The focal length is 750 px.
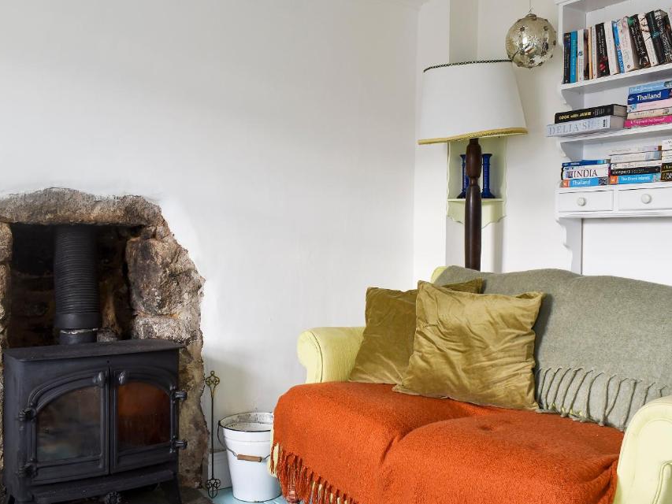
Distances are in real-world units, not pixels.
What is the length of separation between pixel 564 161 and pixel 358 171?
98 centimetres

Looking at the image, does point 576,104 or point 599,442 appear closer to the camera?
point 599,442

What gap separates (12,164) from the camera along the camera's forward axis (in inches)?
108

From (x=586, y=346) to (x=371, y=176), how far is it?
1.64 meters

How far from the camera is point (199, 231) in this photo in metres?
3.18

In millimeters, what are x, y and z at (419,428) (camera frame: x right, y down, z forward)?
(243, 514, 2177)

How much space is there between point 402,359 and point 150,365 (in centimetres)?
92

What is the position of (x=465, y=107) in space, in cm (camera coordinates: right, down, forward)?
(57, -64, 330)

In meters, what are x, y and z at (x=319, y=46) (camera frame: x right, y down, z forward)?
(-0.08, -0.98, 3.57)

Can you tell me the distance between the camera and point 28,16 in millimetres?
2772

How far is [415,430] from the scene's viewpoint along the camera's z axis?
7.14 feet

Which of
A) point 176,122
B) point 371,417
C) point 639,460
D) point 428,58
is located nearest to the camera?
point 639,460

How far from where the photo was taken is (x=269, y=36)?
11.1ft

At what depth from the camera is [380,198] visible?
380 centimetres

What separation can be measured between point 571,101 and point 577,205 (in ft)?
1.63

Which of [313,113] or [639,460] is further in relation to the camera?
[313,113]

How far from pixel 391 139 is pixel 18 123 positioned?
5.98 feet

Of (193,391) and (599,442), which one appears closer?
(599,442)

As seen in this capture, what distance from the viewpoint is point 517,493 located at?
1752 mm

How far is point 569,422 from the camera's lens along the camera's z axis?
226 centimetres

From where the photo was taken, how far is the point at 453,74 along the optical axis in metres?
3.33

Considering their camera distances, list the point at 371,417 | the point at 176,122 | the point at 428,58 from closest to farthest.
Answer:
1. the point at 371,417
2. the point at 176,122
3. the point at 428,58

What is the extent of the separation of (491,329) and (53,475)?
1564 mm
